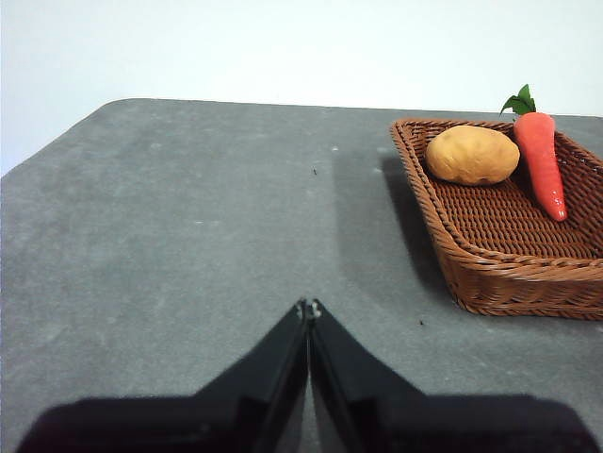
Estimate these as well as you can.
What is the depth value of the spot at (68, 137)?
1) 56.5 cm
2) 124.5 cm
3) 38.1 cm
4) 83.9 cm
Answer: 1
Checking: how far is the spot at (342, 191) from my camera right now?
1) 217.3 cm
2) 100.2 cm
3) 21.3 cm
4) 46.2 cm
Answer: 4
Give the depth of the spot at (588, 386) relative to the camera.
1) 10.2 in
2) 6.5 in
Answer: 1
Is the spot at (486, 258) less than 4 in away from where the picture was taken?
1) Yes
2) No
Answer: 2
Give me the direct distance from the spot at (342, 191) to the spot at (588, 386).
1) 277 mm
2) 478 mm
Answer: 1
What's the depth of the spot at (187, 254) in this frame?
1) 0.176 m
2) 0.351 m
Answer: 2
